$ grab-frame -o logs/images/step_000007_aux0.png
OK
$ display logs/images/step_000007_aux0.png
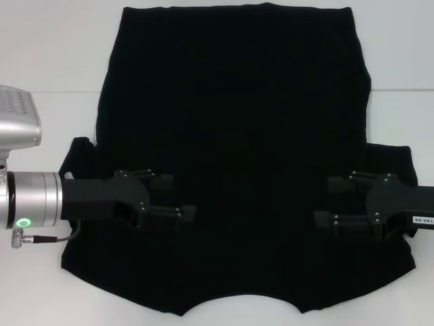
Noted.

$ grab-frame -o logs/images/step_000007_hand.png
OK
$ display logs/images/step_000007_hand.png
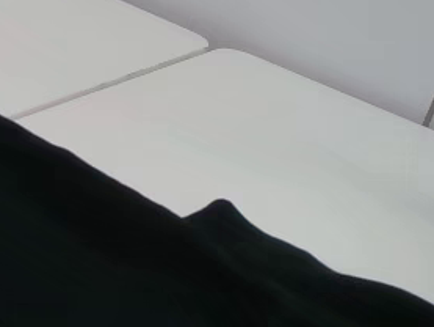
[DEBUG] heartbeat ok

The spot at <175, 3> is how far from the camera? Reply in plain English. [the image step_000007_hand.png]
I'd say 91.4 cm.
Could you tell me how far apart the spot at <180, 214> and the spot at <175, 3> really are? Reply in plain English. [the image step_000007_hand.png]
Close to 40.3 cm.
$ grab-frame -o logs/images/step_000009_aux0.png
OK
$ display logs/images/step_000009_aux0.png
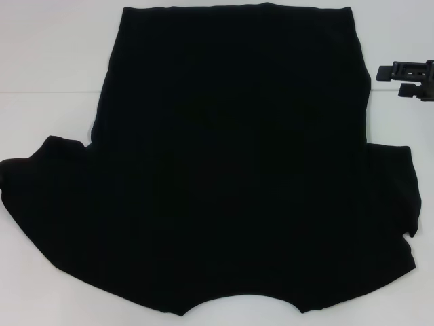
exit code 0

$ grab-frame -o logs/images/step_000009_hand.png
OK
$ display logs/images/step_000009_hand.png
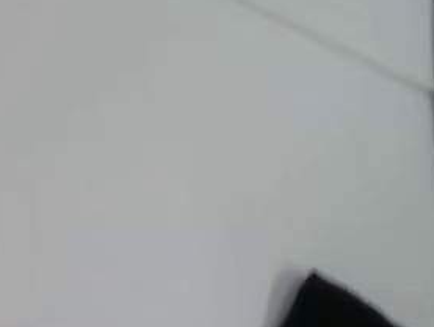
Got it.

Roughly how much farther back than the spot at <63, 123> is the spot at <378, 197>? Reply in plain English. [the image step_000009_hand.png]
By about 5.9 cm.
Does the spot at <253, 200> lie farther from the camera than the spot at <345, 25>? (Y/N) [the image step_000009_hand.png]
N
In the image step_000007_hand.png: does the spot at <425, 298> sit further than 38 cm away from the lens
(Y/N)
Y
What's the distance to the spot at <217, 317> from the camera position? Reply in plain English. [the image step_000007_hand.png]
About 46.1 cm.
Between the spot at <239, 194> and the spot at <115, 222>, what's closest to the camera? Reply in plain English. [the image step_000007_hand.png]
It's the spot at <115, 222>.
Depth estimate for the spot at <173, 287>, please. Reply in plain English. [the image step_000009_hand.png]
28.0 cm.
